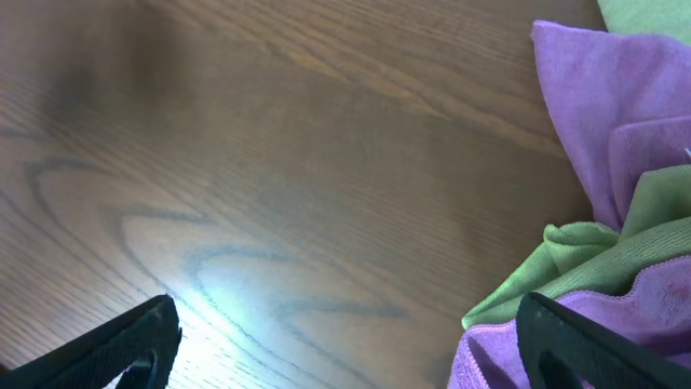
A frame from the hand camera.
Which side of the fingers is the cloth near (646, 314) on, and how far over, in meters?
0.194 m right
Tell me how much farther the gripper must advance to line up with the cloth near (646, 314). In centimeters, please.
about 10.0 cm
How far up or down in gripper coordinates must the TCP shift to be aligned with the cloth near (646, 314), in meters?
0.092 m down
